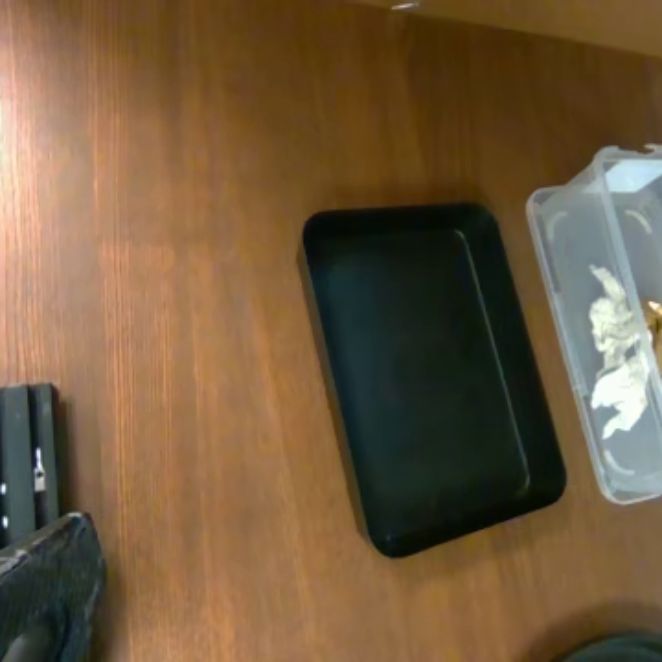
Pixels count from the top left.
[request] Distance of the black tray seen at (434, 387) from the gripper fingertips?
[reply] approximately 43.1cm
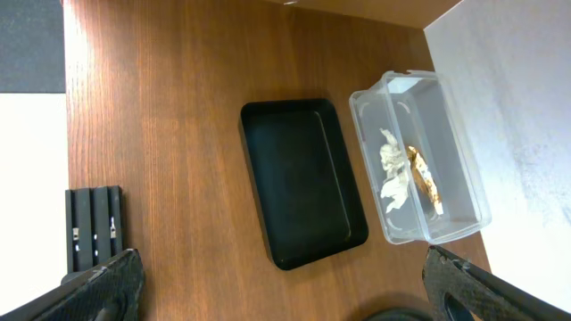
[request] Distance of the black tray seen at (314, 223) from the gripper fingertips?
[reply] approximately 42.0cm
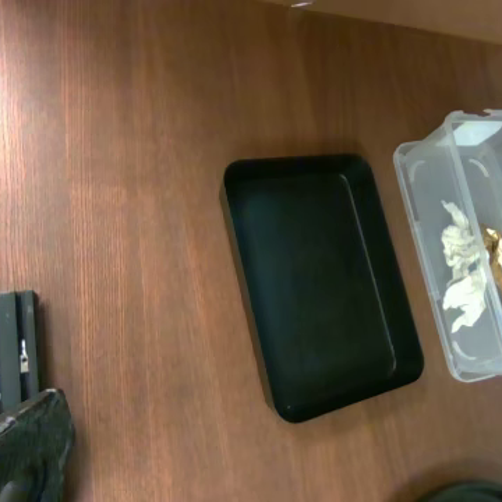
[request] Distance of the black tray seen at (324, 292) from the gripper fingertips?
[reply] approximately 42.1cm
